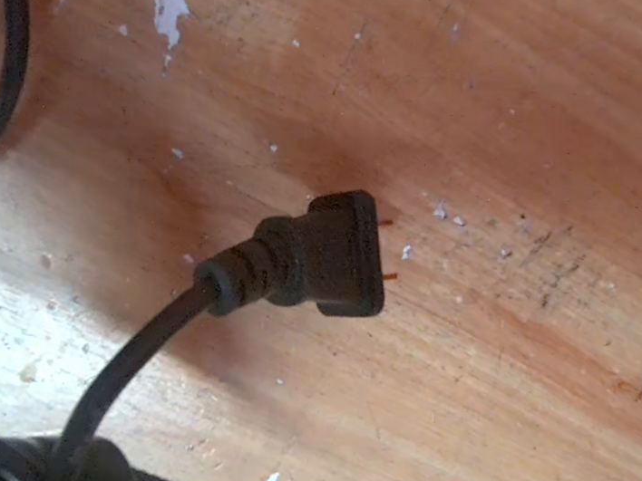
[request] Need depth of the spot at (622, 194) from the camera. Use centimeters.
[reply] Roughly 18.5cm
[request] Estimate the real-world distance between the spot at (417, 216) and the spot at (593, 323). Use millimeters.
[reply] Roughly 68mm
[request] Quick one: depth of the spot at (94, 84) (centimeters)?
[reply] Roughly 14.9cm
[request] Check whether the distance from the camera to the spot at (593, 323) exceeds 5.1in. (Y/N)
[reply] Y
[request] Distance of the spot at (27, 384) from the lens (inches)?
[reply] Roughly 6.6in
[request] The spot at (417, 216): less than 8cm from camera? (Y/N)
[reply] N
